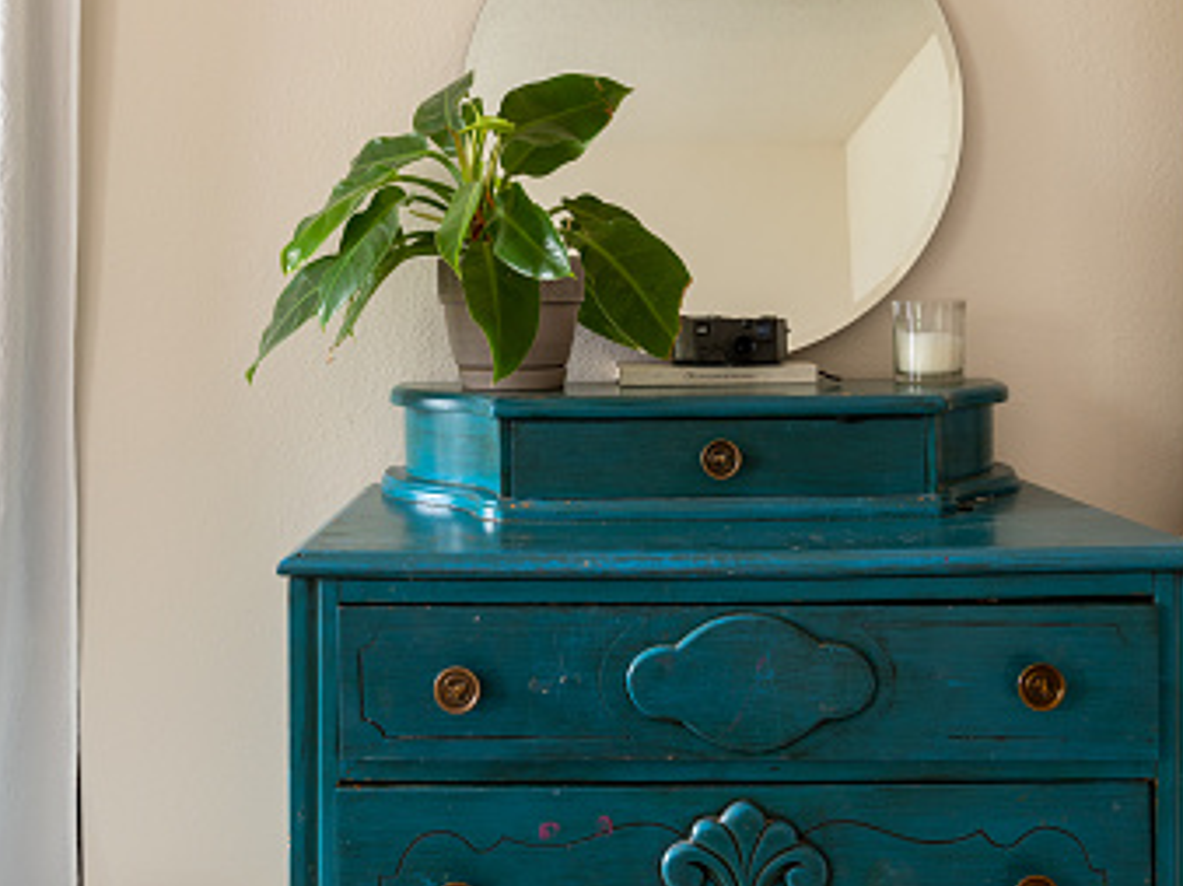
1. what is distance between the dresser drawer near (747,688) and the book near (712,376)
I need it in m. A rough figure will do. Return JSON.
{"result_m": 0.5}
2. Where along the depth axis is the round mirror, counting from the camera? I need it in m. A rough figure will do. Return JSON.
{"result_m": 2.6}
3. From where this photo was taken, how far away is the ceramic plant pot? I need it in m. A rough figure will do. Return JSON.
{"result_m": 2.4}
4. What depth does the camera see the black camera at? I need it in m. A rough figure will do. Return JSON.
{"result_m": 2.5}
